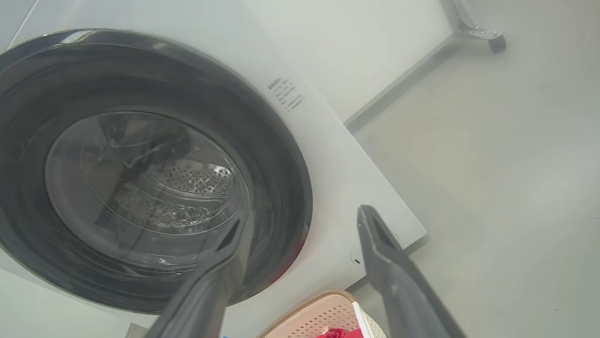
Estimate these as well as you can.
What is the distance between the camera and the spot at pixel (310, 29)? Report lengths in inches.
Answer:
Its depth is about 32.8 inches.
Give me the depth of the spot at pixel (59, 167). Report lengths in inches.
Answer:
13.9 inches.
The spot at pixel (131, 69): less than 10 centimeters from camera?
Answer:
No
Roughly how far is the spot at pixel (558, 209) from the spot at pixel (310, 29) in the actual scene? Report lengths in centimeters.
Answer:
About 76.5 centimeters, straight-line.
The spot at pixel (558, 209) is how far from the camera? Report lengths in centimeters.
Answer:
Maybe 39.4 centimeters.
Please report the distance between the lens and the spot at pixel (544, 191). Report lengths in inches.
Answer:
I'd estimate 16.7 inches.
